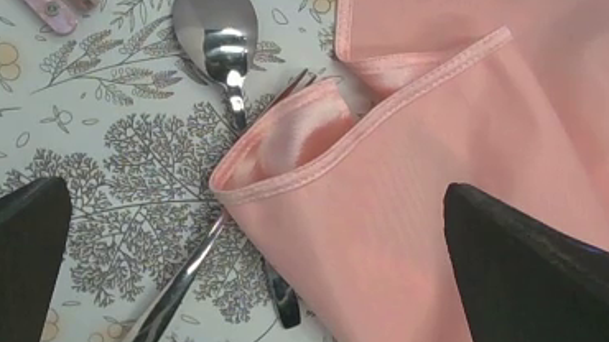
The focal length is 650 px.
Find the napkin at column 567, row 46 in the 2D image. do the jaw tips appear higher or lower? lower
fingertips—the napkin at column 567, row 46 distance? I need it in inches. 9.6
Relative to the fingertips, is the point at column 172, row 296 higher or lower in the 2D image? lower
